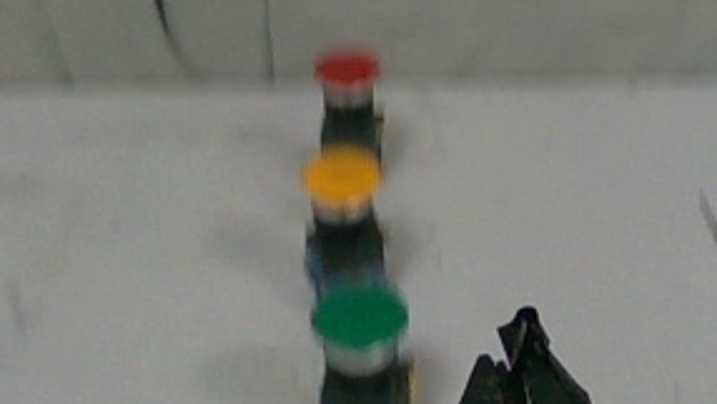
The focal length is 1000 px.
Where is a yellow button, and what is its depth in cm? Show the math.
Pixel: (344, 174)
Edge pixels: (304, 178), (379, 178)
Span in the image = 379 - 304 = 75 px
Physical span ≈ 3.5 cm
Distance = focal length × physical span / span in the image = 1000 × 3.5 / 75 = 46.7 cm
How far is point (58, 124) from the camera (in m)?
0.659
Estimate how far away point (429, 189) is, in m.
0.589
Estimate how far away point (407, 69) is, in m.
0.692
